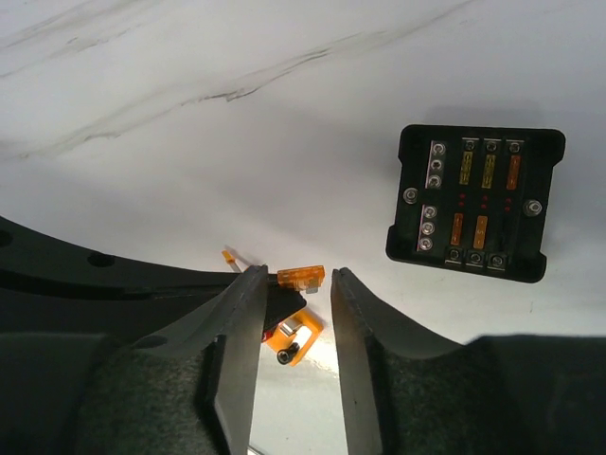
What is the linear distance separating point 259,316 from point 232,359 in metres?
0.051

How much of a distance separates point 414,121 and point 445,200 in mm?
65

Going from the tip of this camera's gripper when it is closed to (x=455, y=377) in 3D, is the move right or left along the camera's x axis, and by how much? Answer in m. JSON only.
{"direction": "right", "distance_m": 0.023}

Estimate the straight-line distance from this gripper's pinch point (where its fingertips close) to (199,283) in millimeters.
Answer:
37

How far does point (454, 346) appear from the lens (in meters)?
0.071

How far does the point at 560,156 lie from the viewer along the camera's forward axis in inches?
7.88

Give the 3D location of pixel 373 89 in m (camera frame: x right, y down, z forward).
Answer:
(0.049, -0.101, 0.268)

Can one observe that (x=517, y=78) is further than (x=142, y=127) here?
No

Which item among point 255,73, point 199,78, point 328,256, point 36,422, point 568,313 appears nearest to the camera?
point 36,422

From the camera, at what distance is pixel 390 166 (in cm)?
26.5

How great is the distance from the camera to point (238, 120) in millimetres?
312

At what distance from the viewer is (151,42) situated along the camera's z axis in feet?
1.139

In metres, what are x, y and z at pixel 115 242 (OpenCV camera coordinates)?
(-0.191, 0.012, 0.372)

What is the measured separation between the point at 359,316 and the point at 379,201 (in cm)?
18.4

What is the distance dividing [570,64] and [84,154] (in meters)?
0.425

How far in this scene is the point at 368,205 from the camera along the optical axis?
27.1cm

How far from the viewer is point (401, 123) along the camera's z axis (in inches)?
10.28

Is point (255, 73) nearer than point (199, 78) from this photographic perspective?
Yes

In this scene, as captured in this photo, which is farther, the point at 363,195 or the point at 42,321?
the point at 363,195

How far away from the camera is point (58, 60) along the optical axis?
0.399 m

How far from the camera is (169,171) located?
0.342 m

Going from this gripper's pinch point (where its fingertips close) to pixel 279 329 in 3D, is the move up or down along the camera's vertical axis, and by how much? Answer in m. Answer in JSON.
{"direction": "down", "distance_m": 0.059}

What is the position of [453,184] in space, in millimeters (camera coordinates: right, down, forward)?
(90, -28, 226)

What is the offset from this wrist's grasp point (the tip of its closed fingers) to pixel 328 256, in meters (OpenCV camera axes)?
(0.023, 0.002, 0.135)

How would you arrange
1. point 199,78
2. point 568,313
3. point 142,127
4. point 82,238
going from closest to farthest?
point 568,313
point 199,78
point 142,127
point 82,238

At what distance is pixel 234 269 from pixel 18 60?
14.74 inches

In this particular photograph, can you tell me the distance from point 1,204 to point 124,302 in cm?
43.5
